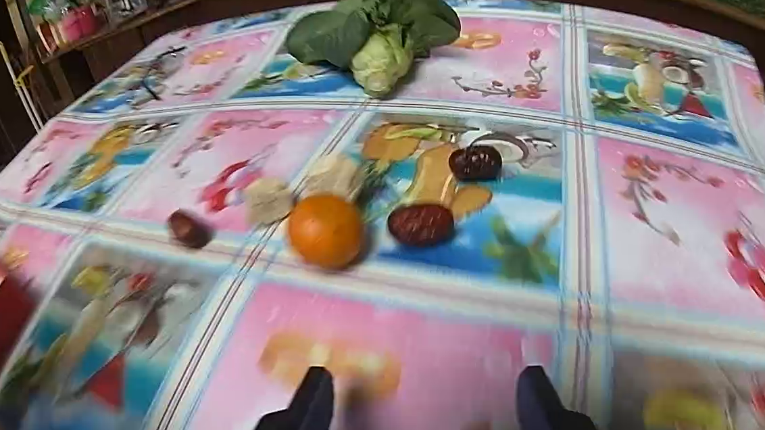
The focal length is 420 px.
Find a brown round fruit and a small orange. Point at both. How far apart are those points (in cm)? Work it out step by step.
Brown round fruit: at (426, 224), depth ≈ 16.2 cm
Small orange: at (324, 224), depth ≈ 15.0 cm
Difference across the image ≈ 3.7 cm
Depth difference = 16.2 − 15.0 = 1.2 cm
Straight-line distance = √(difference across the image² + depth difference²) = √(3.7² + 1.2²) = 3.9 cm
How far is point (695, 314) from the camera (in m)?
0.14
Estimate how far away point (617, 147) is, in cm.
21.6
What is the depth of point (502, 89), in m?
0.26
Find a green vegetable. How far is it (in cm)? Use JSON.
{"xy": [392, 19], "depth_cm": 25.6}
